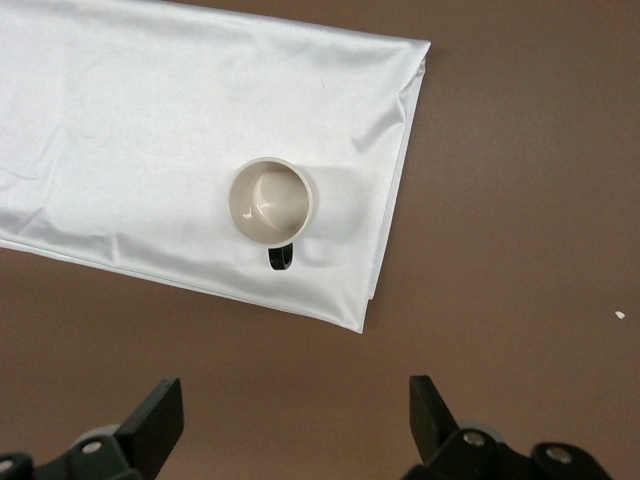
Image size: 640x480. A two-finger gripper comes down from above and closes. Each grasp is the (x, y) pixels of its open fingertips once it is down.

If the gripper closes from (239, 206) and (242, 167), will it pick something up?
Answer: No

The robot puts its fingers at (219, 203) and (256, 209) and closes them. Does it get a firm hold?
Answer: Yes

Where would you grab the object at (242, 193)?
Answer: [[219, 200], [255, 199]]

